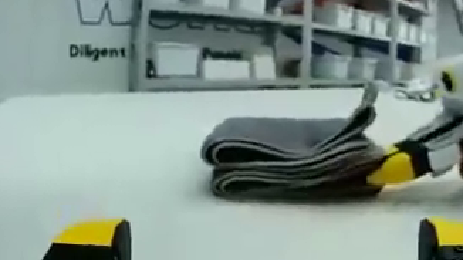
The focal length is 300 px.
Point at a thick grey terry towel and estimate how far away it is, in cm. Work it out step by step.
Pixel: (274, 158)
Opposite edges: (214, 166), (369, 140)
Size in the image = √((369 - 214)² + (166 - 140)²) = 157 px
Physical size ≈ 15.6 cm
Depth = focal length · physical size / size in the image = 300 · 15.6 / 157 = 29.8 cm
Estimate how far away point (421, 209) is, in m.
0.25
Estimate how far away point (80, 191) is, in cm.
24.8
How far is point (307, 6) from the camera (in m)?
2.79
